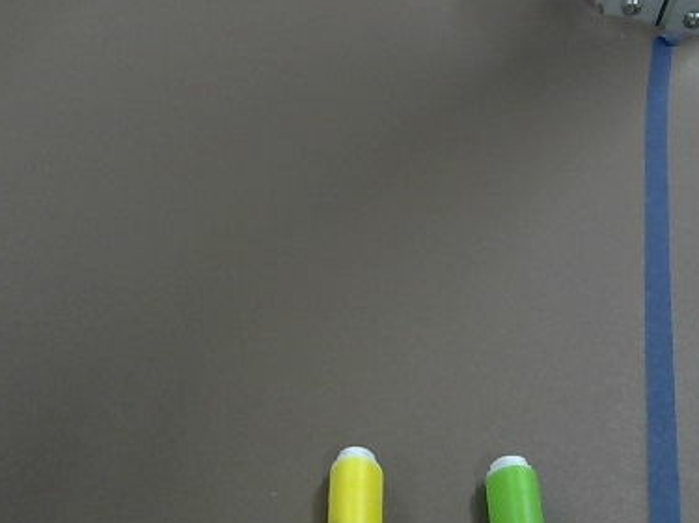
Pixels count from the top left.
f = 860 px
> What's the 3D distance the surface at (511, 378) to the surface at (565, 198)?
Going straight from the surface at (511, 378) to the surface at (565, 198) covers 10.3 cm.
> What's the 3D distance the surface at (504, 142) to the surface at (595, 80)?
Going straight from the surface at (504, 142) to the surface at (595, 80) covers 7.4 cm.
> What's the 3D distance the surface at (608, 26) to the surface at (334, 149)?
Going straight from the surface at (608, 26) to the surface at (334, 149) covers 18.3 cm.
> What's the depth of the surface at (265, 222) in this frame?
The distance from the camera to the surface at (265, 222) is 34.4 cm.
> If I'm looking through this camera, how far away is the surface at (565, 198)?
Along the camera's viewing axis, the surface at (565, 198) is 36.9 cm out.
